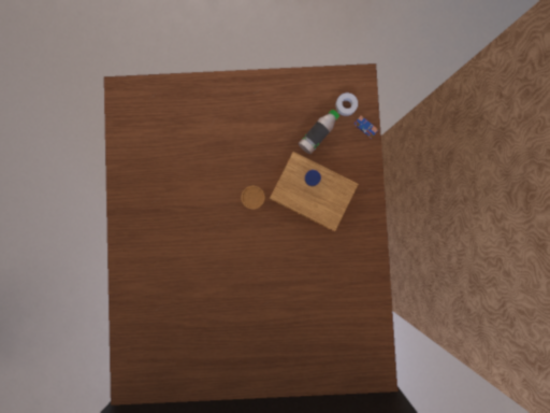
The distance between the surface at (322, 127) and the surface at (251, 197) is 28.4 centimeters.
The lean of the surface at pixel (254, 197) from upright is 90 deg.
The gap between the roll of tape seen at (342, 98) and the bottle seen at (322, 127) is 1.6 centimeters.
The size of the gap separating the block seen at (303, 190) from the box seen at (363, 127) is 14.6 centimeters.
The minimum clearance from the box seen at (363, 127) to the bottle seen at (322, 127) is 5.0 centimeters.
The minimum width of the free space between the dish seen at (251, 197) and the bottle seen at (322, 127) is 16.9 centimeters.
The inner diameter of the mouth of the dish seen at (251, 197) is 6.0 centimeters.
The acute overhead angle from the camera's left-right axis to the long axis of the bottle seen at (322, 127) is 49 deg.
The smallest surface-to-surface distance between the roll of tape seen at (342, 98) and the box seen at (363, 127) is 2.2 centimeters.
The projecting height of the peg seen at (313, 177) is 2.3 centimeters.
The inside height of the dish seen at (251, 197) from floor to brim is 0.9 centimeters.
